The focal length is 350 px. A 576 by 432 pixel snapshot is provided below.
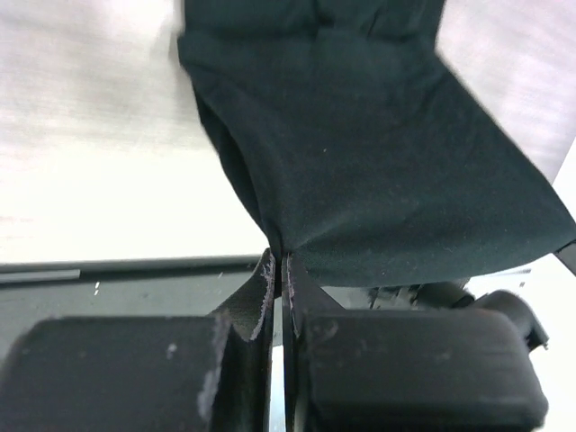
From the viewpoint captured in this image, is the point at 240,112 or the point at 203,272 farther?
the point at 203,272

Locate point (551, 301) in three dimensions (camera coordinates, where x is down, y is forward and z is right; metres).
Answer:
(0.154, 0.649, 0.488)

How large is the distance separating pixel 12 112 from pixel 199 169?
128 millimetres

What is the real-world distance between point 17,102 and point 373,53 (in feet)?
0.896

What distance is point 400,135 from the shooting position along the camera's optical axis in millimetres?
295

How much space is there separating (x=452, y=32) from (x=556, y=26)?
181 millimetres

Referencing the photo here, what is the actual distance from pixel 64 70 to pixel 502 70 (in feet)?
1.480

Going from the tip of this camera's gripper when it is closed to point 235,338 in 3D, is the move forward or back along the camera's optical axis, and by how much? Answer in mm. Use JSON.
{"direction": "back", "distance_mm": 109}

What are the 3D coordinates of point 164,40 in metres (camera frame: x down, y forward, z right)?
(-0.124, 0.246, -0.088)

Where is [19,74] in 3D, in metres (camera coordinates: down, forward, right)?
(-0.089, 0.217, -0.168)

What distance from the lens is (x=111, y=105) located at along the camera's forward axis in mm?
247

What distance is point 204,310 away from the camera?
351mm

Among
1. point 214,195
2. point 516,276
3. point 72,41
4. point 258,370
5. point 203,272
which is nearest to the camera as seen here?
point 258,370

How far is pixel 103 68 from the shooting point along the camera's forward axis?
0.236m

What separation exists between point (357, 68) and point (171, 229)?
0.698 ft

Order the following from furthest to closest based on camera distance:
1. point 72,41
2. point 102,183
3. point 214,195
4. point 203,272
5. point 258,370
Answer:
point 203,272 → point 214,195 → point 102,183 → point 72,41 → point 258,370

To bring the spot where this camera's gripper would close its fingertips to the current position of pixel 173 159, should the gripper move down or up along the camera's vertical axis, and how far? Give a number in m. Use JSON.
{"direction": "up", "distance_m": 0.065}

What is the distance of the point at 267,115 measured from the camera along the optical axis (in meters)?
0.265

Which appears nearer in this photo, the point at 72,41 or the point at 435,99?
the point at 72,41

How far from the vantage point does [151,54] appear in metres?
0.246

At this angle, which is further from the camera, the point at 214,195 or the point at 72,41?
the point at 214,195

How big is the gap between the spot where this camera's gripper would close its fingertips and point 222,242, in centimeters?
19.3

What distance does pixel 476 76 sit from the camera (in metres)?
0.401

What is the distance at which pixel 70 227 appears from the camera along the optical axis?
0.871 feet

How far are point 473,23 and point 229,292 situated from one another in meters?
0.379

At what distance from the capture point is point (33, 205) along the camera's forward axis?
24.9 cm

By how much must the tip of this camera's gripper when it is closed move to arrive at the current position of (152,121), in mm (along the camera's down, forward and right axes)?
(-90, 114, -99)
